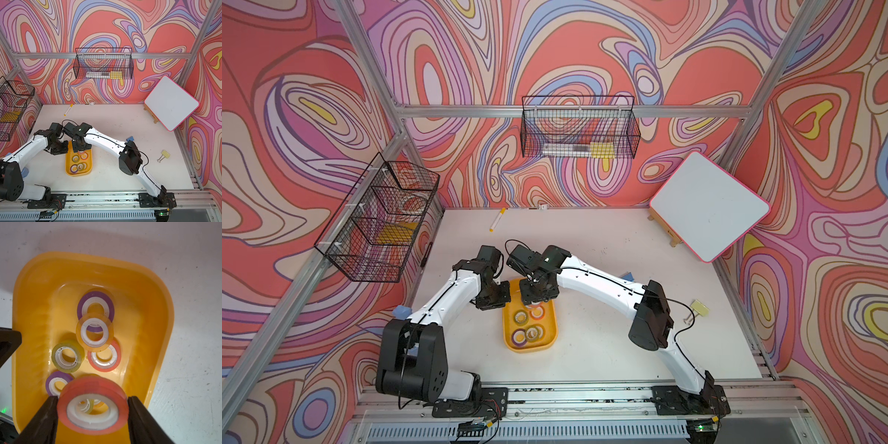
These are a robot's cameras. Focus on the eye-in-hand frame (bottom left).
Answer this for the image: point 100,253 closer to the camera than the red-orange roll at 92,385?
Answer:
no
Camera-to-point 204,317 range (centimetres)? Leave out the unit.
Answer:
18.5
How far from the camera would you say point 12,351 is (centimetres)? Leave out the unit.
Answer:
12.8
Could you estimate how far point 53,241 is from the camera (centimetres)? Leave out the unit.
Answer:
16.6
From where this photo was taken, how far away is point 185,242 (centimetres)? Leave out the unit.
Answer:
16.5
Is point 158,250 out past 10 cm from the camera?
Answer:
yes
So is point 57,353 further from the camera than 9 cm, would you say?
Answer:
yes
